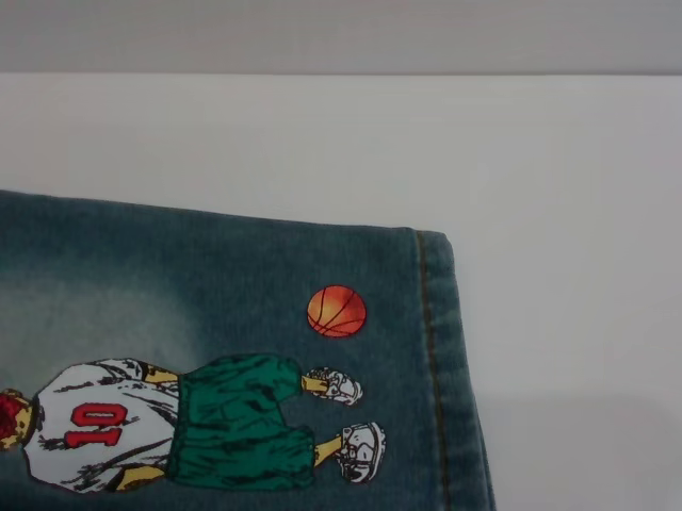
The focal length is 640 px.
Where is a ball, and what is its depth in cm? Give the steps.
Position in the image: (337, 313)
Opposite edges: (308, 311), (366, 311)
Apparent span = 366 - 308 = 58 px
Physical span: about 2.6 cm
Depth = focal length * physical span / apparent span = 640 * 2.6 / 58 = 28.7 cm
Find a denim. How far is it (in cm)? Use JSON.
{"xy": [176, 290], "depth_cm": 29.6}
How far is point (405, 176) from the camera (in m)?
0.354
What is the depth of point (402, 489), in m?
0.246
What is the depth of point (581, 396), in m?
0.278
